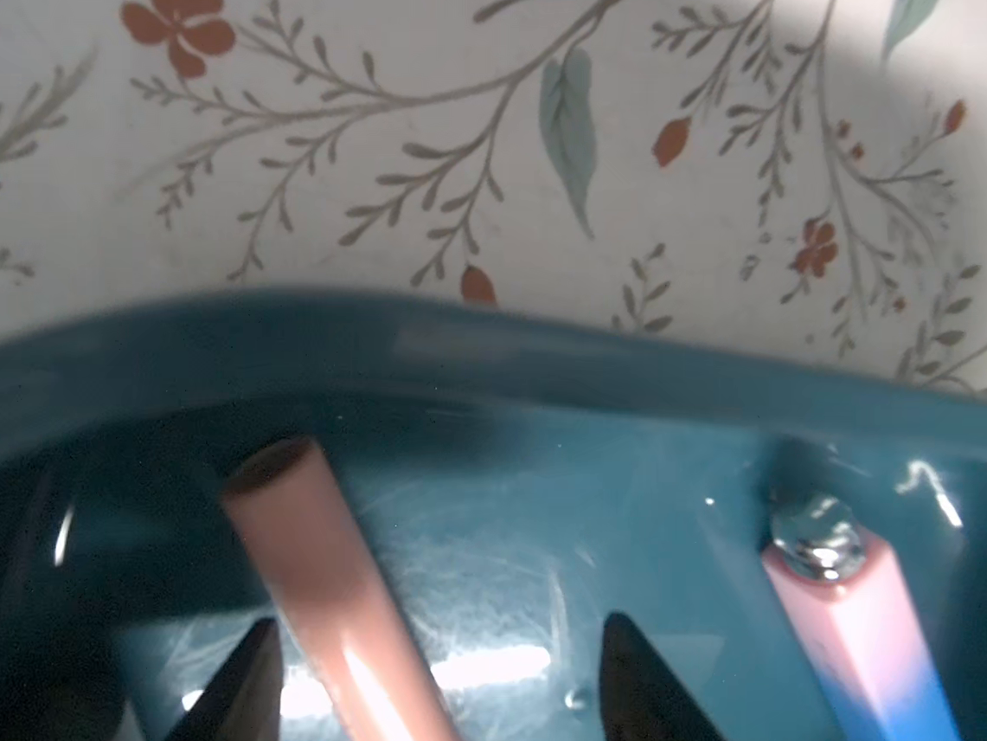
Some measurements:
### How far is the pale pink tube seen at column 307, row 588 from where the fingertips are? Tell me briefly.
About 0.023 meters straight-line.

